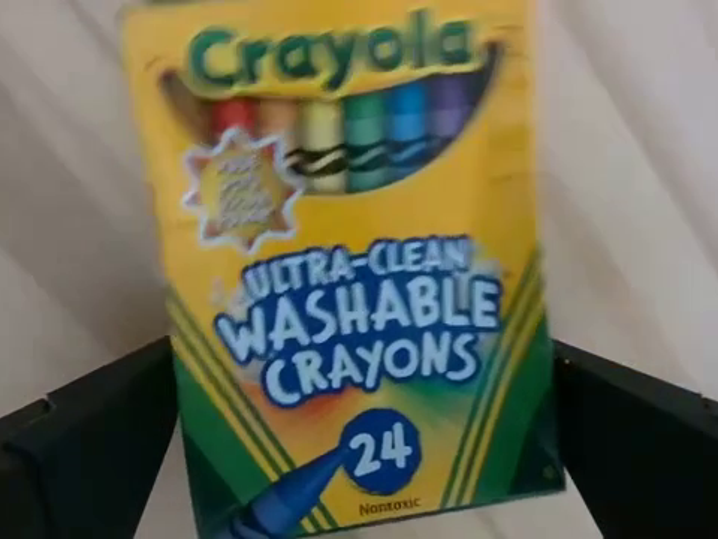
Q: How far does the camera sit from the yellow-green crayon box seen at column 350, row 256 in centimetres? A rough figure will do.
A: 8 centimetres.
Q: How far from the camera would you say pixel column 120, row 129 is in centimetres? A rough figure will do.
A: 10 centimetres.
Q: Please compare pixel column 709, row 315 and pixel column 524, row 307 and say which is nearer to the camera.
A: Pixel column 524, row 307.
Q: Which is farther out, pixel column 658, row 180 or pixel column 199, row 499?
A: Pixel column 658, row 180.
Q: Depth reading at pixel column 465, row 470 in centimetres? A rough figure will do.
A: 9 centimetres.
